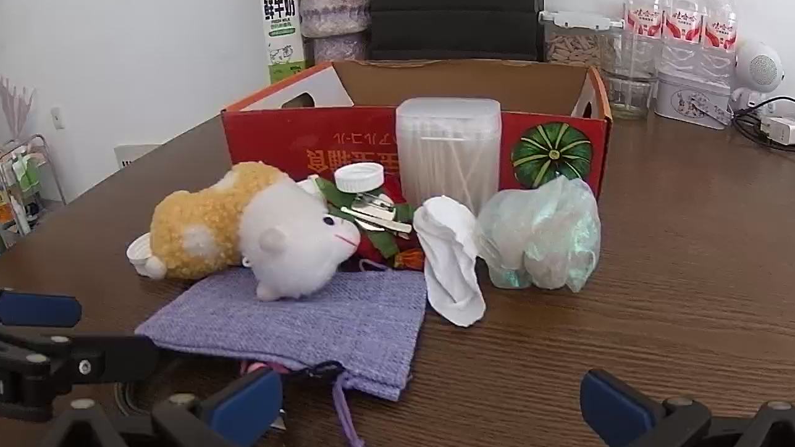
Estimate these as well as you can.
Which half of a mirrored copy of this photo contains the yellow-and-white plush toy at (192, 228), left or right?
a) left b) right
b) right
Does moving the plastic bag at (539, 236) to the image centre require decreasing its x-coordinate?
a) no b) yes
b) yes
